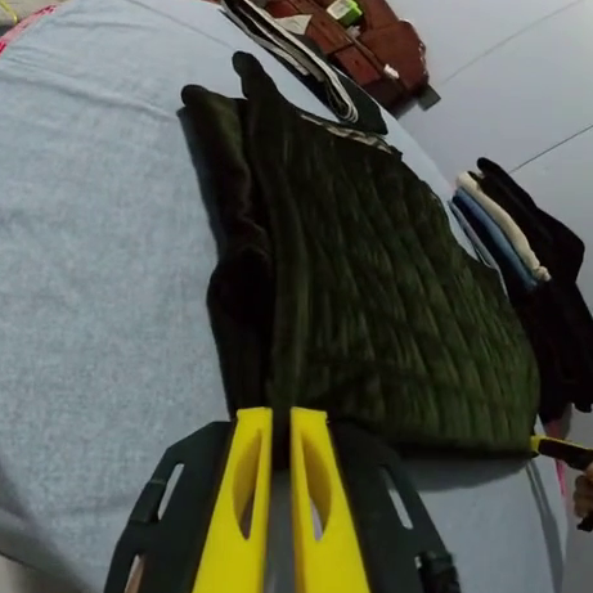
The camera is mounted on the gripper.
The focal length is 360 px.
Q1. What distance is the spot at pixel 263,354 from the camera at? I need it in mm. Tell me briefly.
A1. I'd estimate 207 mm.

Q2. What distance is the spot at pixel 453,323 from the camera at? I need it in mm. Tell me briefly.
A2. I'd estimate 402 mm.

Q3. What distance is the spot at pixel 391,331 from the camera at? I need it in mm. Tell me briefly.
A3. I'd estimate 298 mm.

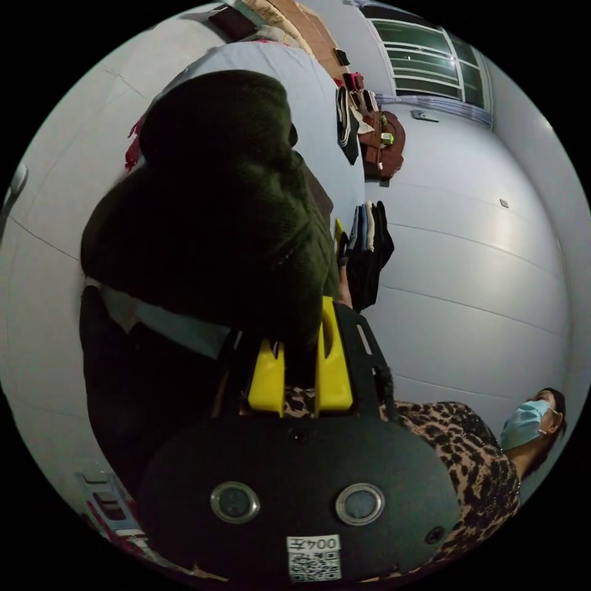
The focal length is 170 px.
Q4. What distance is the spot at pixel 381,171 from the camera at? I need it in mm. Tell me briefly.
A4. I'd estimate 1420 mm.

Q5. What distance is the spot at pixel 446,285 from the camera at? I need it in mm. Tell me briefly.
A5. I'd estimate 1059 mm.

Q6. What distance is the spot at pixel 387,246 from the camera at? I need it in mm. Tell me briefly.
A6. I'd estimate 905 mm.

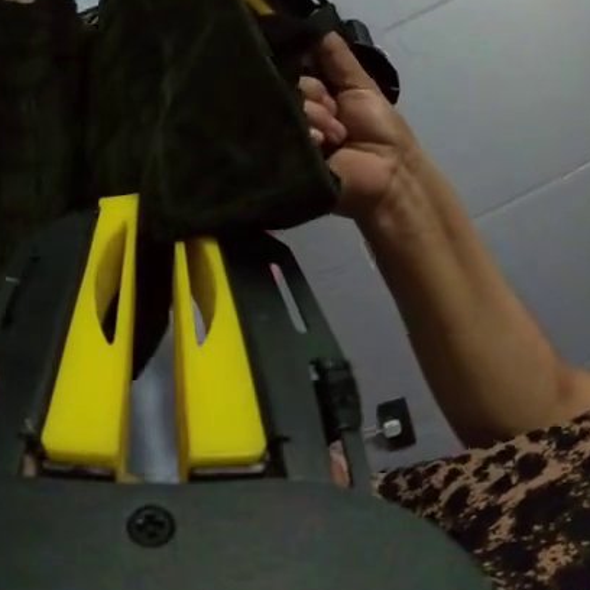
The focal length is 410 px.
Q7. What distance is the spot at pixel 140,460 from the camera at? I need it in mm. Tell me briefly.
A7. I'd estimate 393 mm.

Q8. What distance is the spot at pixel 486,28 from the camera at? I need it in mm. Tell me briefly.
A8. I'd estimate 1091 mm.

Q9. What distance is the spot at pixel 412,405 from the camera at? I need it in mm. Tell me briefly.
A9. I'd estimate 1411 mm.

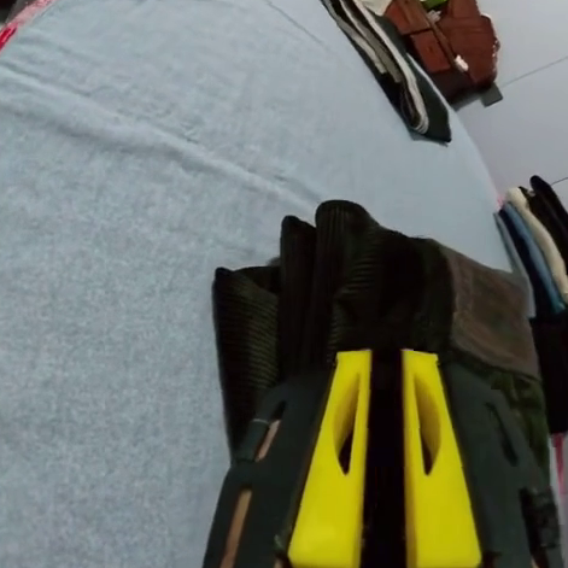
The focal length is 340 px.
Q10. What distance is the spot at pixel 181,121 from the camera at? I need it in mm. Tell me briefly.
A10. I'd estimate 238 mm.

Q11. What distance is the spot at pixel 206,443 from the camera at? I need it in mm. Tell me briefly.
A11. I'd estimate 165 mm.

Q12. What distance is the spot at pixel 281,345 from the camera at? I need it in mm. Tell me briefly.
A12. I'd estimate 189 mm.

